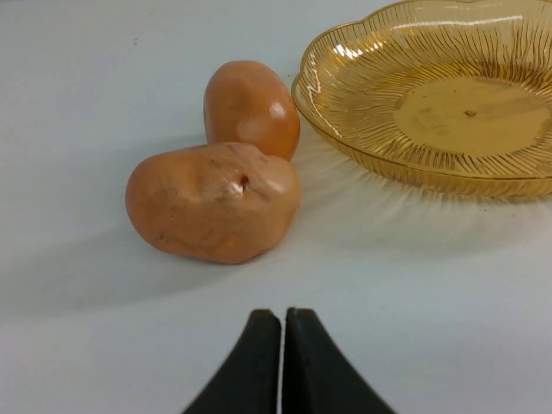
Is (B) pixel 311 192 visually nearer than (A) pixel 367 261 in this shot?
No

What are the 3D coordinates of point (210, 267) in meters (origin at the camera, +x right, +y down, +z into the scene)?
(-0.037, 0.034, 0.299)

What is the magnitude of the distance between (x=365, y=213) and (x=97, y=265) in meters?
0.161

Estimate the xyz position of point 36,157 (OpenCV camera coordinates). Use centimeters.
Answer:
(-18.0, -3.7, 39.8)

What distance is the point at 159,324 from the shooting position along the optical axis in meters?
0.271

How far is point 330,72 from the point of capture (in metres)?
0.403

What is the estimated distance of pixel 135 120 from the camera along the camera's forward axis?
0.428 meters

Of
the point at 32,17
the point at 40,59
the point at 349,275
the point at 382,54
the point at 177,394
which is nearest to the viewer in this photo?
the point at 177,394

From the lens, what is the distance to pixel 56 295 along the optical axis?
0.293 meters

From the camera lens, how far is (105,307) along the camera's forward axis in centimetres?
28.3

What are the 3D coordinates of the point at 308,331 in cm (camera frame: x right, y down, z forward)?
(0.6, 2.4, 10.2)

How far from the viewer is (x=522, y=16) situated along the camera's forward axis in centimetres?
41.1

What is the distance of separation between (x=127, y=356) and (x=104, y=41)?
39.4cm

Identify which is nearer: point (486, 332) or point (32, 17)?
point (486, 332)

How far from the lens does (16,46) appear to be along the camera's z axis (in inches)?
22.00

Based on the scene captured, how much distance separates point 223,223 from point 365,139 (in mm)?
141

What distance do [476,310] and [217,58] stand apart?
34.2cm

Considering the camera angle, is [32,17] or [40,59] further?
[32,17]

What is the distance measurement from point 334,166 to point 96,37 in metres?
0.339

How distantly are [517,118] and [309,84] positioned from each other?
144 mm

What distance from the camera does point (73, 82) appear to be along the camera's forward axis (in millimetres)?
487

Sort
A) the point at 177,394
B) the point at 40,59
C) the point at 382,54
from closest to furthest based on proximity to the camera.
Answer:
the point at 177,394 < the point at 382,54 < the point at 40,59

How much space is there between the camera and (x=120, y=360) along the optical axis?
0.843ft
